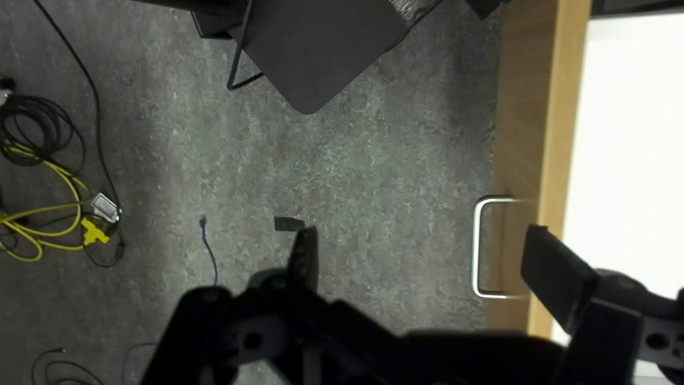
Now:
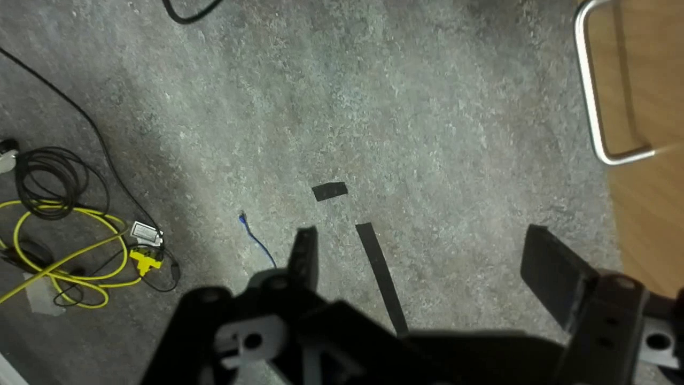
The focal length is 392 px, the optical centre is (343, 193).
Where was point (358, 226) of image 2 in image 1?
hidden
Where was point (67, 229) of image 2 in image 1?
[28, 177]
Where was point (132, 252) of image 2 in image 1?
[85, 220]
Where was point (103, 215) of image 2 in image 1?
[71, 177]
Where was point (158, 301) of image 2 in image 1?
[91, 273]
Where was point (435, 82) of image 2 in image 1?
[406, 165]
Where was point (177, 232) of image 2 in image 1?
[135, 215]
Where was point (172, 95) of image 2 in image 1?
[179, 96]
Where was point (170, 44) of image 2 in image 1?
[194, 54]
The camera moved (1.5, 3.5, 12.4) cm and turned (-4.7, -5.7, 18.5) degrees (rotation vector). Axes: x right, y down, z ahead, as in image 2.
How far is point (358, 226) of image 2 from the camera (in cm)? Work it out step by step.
In image 1: hidden, so can't triangulate
Estimated depth ~ 121.1 cm
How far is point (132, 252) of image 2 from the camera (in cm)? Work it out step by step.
In image 1: (85, 220)
Lens distortion: small
With the camera's turn undone = (85, 220) rotated by (4.7, 5.7, -18.5) degrees = (154, 257)
Disparity in x = 154 - 132 = 22 px
Pixels from centre = 154 - 343 = -189 px
Depth = (focal length * move right - pixels from centre * move ahead) / disparity = (392 * 1.5 - (-189) * 12.4) / 22 = (588 - (-2343.6)) / 22 = 2931.6 / 22 = 133.3 cm
